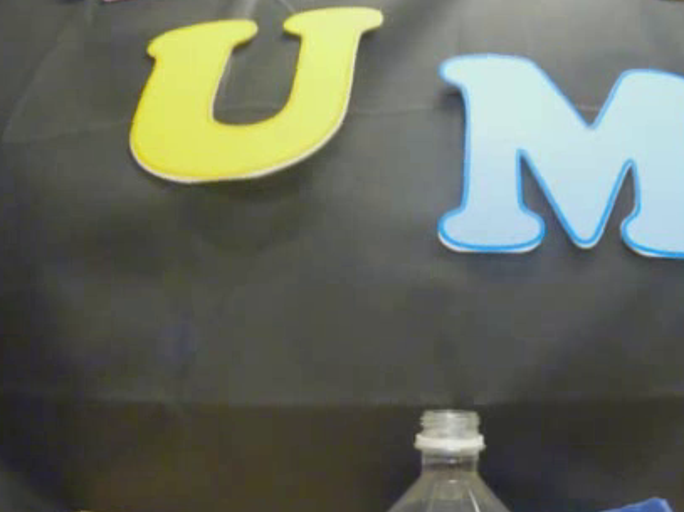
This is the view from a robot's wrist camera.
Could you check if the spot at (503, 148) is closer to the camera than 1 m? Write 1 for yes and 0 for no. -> 1
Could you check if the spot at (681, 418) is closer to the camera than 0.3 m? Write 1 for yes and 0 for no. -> 0
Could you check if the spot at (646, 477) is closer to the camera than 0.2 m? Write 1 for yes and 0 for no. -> 0
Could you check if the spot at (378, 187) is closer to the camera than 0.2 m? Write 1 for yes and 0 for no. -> 0
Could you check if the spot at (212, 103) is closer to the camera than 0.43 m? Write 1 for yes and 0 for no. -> 0
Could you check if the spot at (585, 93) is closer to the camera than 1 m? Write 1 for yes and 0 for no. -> 1
